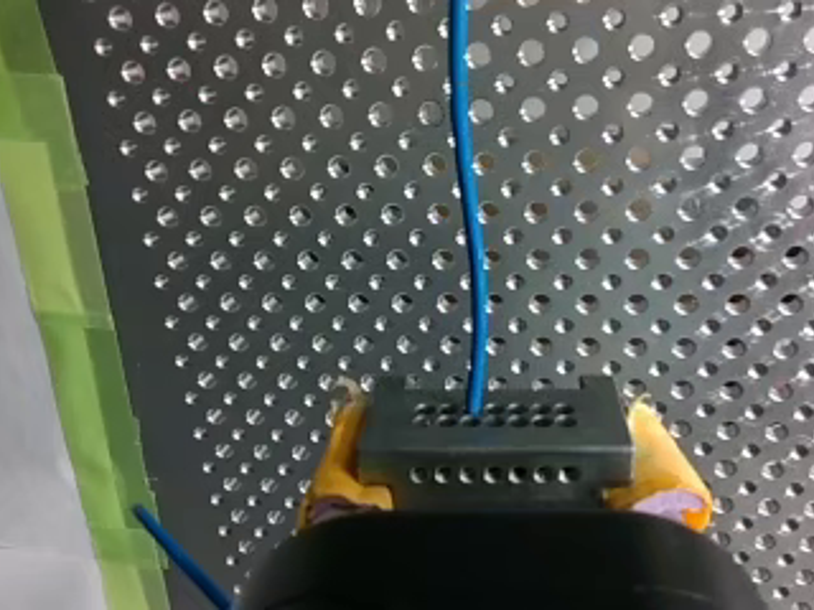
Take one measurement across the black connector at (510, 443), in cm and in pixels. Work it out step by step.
Real size: about 4.2 cm
Endpoints: (357, 443), (632, 443)
Apparent size = 632 - 357 = 275 px
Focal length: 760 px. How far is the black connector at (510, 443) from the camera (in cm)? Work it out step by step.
Depth = focal length * real size / apparent size = 760 * 4.2 / 275 = 11.6 cm
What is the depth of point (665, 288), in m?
0.314
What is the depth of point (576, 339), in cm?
33.0
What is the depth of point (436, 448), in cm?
11.4
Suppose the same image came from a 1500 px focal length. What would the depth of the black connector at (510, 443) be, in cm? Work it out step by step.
Depth = focal length * real size / apparent size = 1500 * 4.2 / 275 = 22.9 cm
